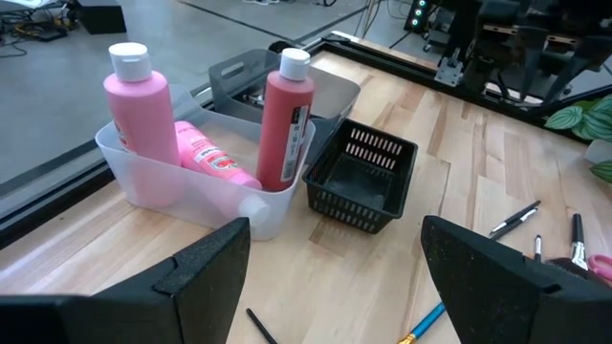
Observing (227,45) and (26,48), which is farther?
(227,45)

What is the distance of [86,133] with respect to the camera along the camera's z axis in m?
1.765

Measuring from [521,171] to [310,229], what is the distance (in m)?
0.406

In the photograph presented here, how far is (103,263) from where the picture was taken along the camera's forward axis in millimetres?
284

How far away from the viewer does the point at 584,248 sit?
40.7cm

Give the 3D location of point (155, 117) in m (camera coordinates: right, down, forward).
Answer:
(-0.133, -0.050, 0.268)

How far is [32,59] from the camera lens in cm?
220.3

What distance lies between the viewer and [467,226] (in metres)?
0.400

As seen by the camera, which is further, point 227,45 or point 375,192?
point 227,45

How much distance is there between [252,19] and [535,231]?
3778mm

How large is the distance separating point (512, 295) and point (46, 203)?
0.387 metres

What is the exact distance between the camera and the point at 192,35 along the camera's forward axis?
2950 mm

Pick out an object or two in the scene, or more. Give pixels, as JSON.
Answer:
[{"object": "clear bin", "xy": [191, 195]}]

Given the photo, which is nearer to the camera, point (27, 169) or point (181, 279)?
point (181, 279)

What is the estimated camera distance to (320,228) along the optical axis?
0.355m

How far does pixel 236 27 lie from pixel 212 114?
10.855ft

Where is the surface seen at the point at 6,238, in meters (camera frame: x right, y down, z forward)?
(-0.277, 0.058, 0.281)

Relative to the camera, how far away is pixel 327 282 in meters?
0.306
